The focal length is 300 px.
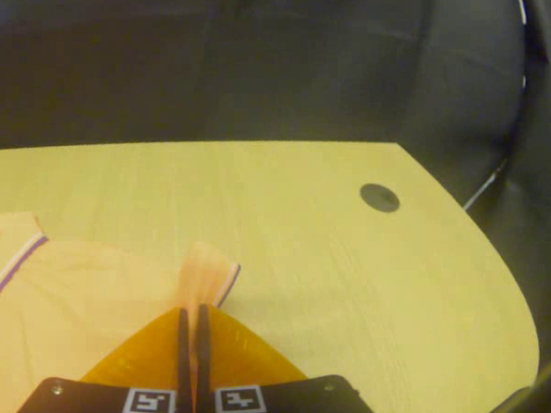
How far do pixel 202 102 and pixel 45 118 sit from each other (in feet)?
0.719

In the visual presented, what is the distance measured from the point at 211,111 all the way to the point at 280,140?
4.65 inches

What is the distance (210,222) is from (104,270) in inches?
4.19

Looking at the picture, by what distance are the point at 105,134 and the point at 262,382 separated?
14.97 inches

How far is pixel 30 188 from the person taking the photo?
0.780 feet

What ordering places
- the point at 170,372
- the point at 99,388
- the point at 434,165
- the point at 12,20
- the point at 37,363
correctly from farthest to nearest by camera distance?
the point at 434,165 > the point at 12,20 > the point at 37,363 > the point at 170,372 > the point at 99,388

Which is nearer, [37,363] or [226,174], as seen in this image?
[37,363]

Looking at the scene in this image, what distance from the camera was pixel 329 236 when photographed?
27.9 cm

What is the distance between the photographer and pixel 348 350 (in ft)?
0.620

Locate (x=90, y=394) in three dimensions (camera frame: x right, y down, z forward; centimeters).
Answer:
(-4.6, 6.4, 5.5)

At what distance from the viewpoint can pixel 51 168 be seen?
0.890 feet

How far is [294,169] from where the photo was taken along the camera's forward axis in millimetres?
358

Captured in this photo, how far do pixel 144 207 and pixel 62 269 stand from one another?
104 millimetres

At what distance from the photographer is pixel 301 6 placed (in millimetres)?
293

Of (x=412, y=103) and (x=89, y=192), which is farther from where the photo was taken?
(x=412, y=103)

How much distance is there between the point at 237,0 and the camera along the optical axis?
10.51 inches

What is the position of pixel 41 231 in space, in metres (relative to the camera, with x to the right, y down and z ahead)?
(-0.206, 0.031, 0.203)

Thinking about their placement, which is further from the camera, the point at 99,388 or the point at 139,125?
the point at 139,125

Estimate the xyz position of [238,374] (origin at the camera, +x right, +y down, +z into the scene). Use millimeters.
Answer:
(-8, 67, 87)

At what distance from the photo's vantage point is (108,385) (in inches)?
2.47

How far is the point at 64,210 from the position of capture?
22.9cm

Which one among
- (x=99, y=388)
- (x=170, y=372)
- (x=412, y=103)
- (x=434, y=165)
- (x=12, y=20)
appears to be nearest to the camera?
(x=99, y=388)

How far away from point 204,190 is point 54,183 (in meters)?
0.171
